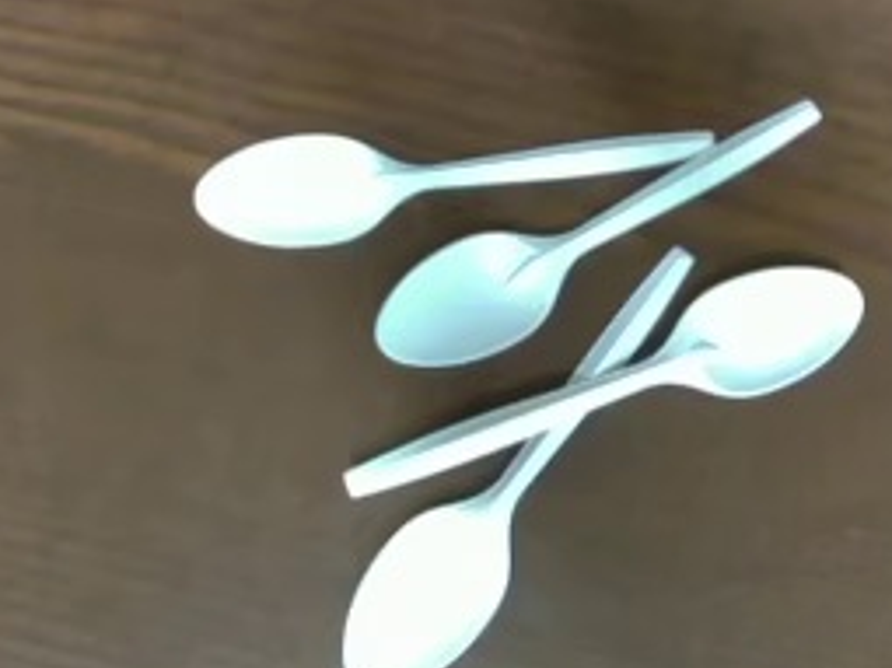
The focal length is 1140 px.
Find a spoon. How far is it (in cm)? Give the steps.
Pixel: (473, 295)
Edges: (378, 346), (788, 141)
Apparent size = √((788 - 378)² + (346 - 141)²) = 458 px
True size ≈ 15.3 cm
Distance from the camera = focal length · true size / apparent size = 1140 · 15.3 / 458 = 38.1 cm
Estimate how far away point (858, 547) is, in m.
0.351
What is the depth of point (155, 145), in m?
0.372
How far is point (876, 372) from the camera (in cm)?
36.4
